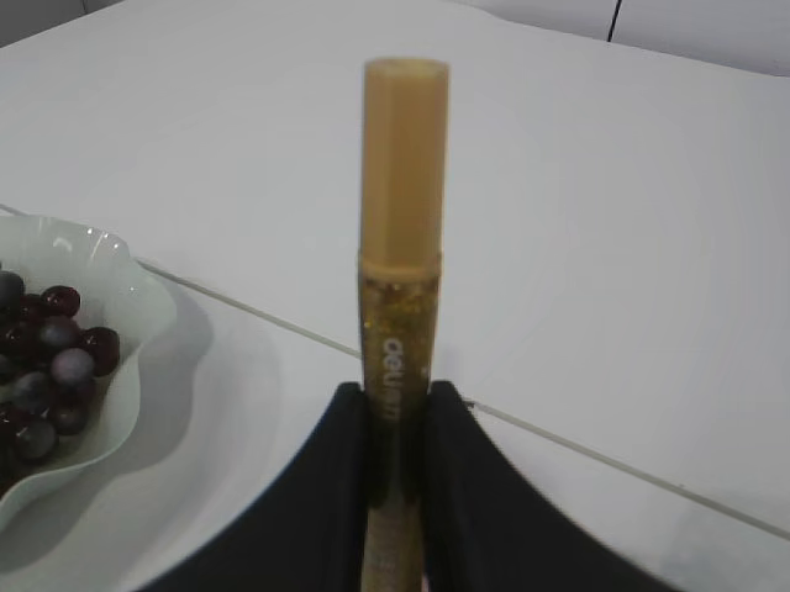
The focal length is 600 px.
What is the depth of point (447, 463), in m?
0.09
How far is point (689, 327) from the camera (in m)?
0.38
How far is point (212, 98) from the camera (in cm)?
59.3
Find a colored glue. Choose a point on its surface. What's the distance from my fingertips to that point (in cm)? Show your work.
Where the fingertips would meet: at (391, 398), depth ≈ 12.1 cm
Colored glue: at (401, 247), depth ≈ 9.4 cm
Forward = object depth - fingertip depth = 9.4 - 12.1 = -2.7 cm
Right of the fingertips ≈ 0.2 cm
Down from the fingertips ≈ -2.9 cm
Straight-line distance = √(forward² + right² + down²) = √((-2.7)² + 0.2² + (-2.9)²) = 4.0 cm
